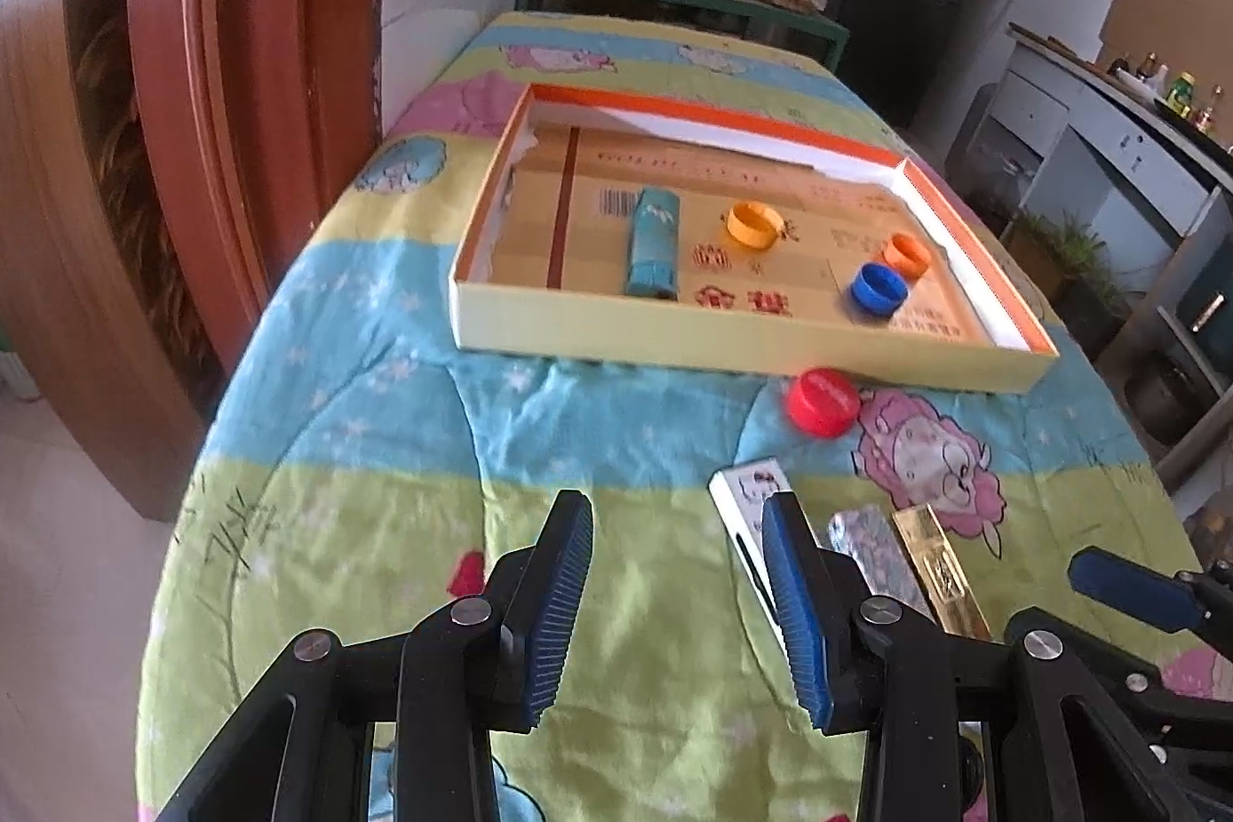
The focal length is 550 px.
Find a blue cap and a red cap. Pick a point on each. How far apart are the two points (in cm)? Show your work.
Blue cap: at (876, 290), depth ≈ 29.4 cm
Red cap: at (822, 402), depth ≈ 21.4 cm
Gap across the image ≈ 7.8 cm
Depth gap = 29.4 - 21.4 = 8.0 cm
Distance = sqrt(gap across the image^2 + depth gap^2) = sqrt(7.8^2 + 8.0^2) = 11.2 cm
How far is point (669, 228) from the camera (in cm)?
26.5
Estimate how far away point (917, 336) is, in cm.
22.4
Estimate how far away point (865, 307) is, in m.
0.28
